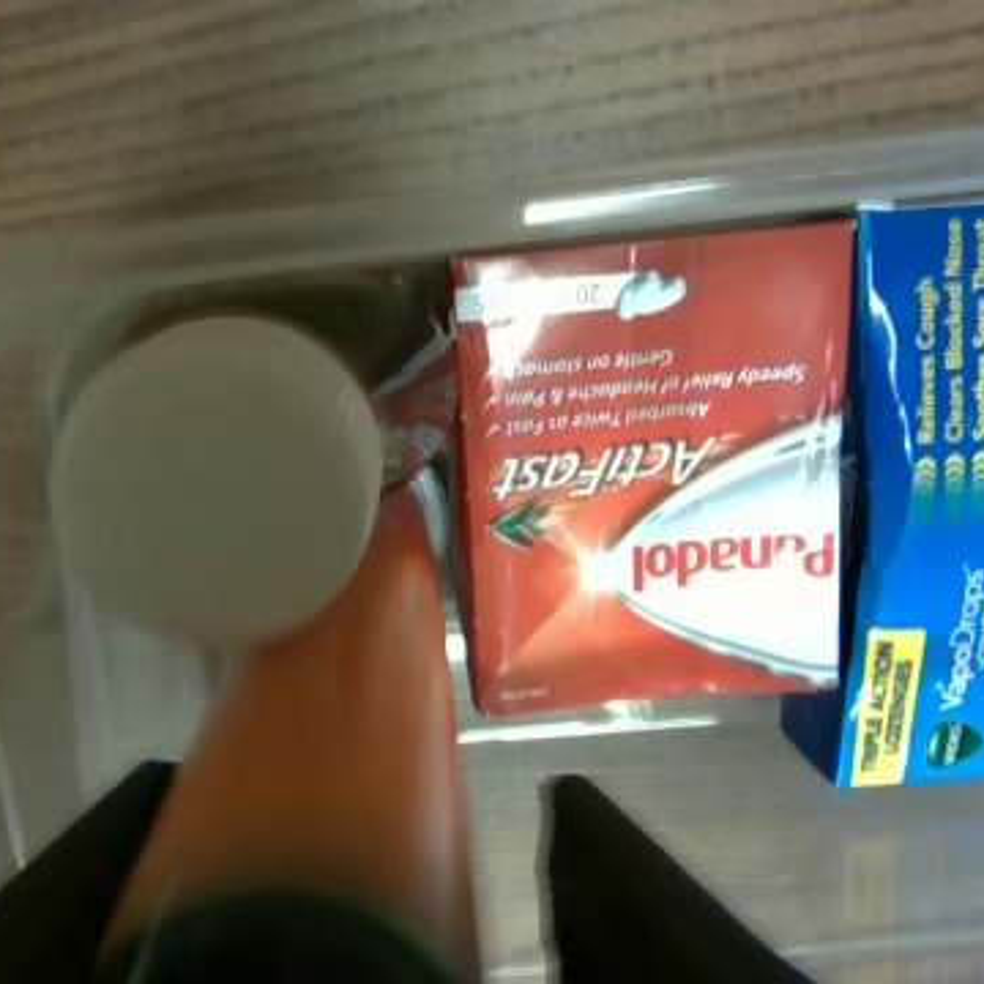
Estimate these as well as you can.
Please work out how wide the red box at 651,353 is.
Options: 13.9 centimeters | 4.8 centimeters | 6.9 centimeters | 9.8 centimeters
6.9 centimeters
